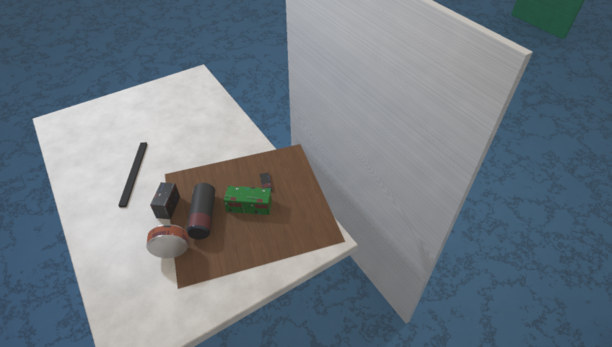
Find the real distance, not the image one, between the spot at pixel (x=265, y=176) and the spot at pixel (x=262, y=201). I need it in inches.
4.6
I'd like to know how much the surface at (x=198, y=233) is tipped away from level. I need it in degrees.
90
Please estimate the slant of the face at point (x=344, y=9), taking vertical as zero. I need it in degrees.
0
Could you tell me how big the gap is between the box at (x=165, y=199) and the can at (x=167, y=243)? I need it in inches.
3.0
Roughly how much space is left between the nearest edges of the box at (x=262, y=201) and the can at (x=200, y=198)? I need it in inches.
1.1
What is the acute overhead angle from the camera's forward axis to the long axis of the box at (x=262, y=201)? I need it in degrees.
85
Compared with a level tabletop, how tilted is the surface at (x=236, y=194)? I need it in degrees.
0
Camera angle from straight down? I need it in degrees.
43
